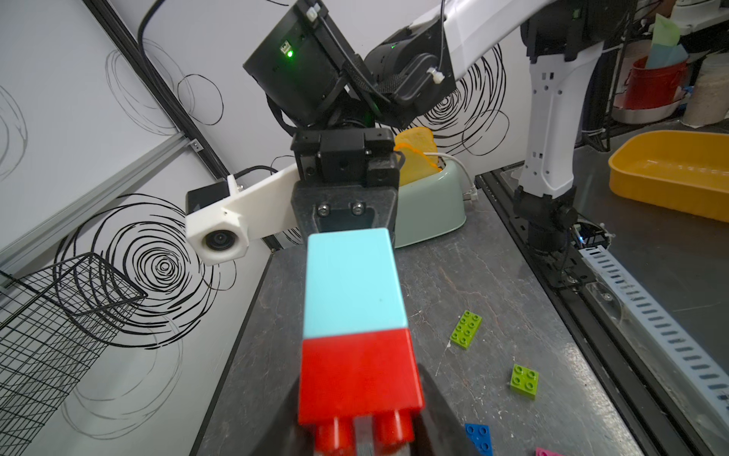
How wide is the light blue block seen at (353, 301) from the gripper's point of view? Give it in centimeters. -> approx. 3.1 cm
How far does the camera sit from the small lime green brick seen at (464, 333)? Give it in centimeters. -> approx. 45.8 cm
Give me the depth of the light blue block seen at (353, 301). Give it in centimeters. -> approx. 8.1 cm
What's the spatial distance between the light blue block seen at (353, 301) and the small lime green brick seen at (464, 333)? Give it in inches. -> approx. 17.6 in
